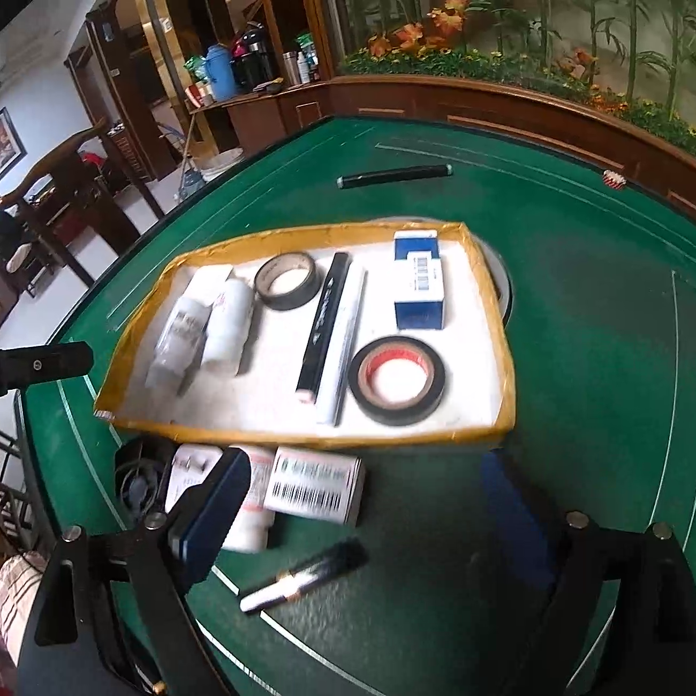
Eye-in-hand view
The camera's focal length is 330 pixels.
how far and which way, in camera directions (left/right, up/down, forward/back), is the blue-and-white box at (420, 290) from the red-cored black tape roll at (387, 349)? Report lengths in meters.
right by 0.022 meters, up by 0.038 meters and back by 0.002 meters
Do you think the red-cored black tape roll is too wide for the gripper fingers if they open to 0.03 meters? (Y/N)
Y
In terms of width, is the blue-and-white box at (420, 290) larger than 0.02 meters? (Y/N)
Y
